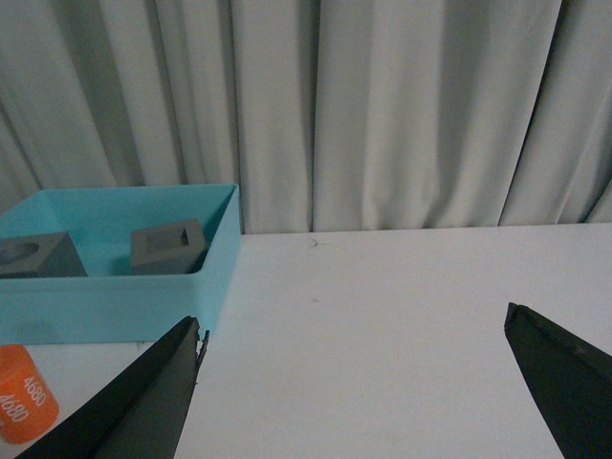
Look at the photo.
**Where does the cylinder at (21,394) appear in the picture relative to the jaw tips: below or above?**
below

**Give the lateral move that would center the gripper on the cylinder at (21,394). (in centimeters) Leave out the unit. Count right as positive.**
-25.3

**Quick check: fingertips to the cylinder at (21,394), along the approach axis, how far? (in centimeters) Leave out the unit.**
13.5

